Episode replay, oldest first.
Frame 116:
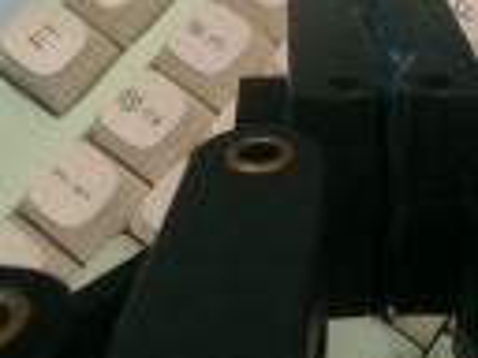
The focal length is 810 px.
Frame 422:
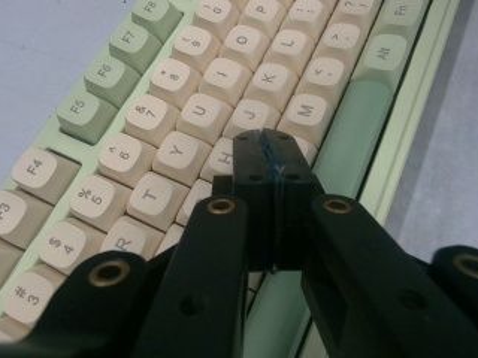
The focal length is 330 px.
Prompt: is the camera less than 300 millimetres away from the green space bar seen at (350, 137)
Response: Yes

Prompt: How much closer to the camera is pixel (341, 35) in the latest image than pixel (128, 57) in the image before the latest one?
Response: 36 millimetres

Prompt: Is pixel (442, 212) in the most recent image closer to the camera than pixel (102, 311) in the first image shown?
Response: No

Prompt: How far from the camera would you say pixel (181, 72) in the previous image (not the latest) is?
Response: 157 millimetres

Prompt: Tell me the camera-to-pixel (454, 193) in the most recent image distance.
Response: 127 millimetres

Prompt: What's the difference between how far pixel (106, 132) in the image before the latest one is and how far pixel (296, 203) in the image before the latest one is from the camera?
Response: 80 millimetres

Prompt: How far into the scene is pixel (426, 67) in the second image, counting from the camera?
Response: 129 millimetres

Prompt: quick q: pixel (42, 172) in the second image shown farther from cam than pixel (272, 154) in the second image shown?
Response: Yes

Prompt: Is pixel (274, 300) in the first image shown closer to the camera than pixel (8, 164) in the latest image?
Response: Yes

